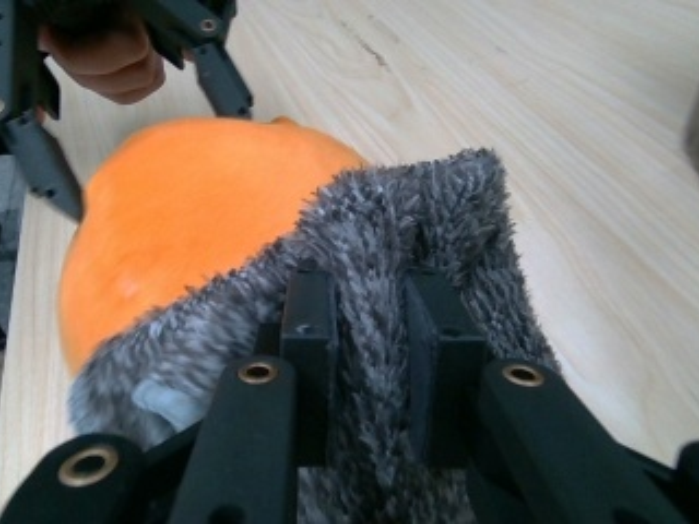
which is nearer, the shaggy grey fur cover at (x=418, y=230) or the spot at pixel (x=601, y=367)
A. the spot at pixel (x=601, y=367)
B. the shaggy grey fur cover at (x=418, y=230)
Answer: B.
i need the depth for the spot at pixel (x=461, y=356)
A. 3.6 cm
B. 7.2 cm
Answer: B.
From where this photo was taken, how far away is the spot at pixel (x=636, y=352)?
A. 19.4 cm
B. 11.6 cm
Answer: A.
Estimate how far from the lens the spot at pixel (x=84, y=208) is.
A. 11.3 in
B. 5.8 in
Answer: B.
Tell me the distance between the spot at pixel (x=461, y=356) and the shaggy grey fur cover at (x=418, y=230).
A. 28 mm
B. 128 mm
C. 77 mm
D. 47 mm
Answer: A.
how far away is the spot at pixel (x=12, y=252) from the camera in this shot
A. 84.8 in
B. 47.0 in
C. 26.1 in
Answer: B.
